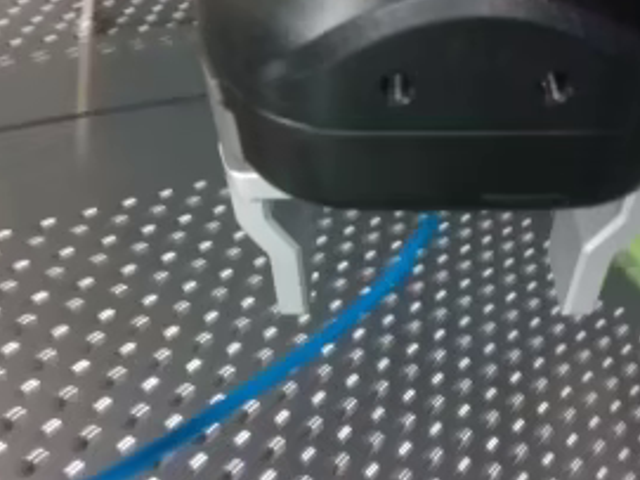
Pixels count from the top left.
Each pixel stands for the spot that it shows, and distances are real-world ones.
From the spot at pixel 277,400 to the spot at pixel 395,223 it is 5.7 inches.
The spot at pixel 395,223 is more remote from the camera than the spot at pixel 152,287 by 3.0 inches.
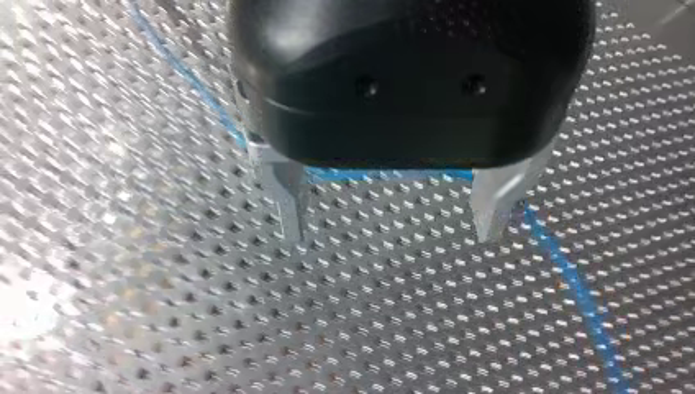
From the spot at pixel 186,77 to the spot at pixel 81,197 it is 4.8 inches.
